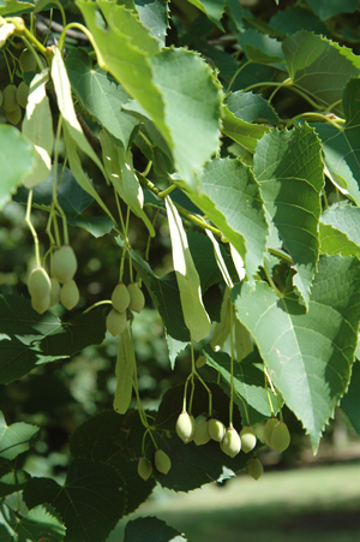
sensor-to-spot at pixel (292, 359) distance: 256 millimeters
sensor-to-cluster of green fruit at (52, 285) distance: 242 millimeters
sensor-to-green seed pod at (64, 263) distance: 230 millimeters
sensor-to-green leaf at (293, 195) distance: 287 millimeters
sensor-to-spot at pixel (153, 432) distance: 353 millimeters
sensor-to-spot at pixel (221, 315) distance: 322 millimeters
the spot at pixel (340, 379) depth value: 250 millimeters
